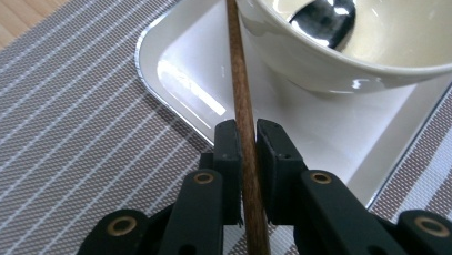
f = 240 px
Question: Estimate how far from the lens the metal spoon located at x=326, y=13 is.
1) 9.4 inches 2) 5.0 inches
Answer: 2

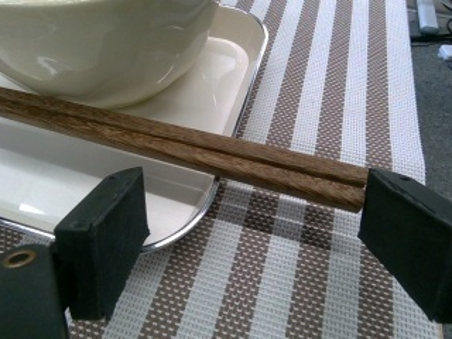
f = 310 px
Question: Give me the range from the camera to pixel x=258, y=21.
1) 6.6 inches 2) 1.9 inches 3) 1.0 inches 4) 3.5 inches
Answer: 1

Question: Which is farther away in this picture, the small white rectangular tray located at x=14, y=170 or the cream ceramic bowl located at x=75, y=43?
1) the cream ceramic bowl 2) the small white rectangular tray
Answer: 2

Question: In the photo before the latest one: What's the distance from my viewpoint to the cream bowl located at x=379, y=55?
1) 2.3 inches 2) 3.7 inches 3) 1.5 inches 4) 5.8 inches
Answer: 4

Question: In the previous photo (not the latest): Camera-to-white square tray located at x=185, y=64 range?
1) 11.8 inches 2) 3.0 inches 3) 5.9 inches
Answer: 3

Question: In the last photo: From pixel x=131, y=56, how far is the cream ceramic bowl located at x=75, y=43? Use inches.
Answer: 0.7 inches

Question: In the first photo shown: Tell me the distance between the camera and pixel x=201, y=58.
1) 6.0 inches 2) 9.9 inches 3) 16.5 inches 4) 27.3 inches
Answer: 1

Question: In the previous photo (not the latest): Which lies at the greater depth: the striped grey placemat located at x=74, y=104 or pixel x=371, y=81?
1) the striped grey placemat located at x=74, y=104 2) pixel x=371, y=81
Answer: 1

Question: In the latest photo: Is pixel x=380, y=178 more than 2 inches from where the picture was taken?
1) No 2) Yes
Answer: 2

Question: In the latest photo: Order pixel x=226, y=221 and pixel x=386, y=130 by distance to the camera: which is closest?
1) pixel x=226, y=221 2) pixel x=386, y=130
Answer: 1

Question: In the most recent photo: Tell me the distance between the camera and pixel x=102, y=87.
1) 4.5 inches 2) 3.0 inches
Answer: 1

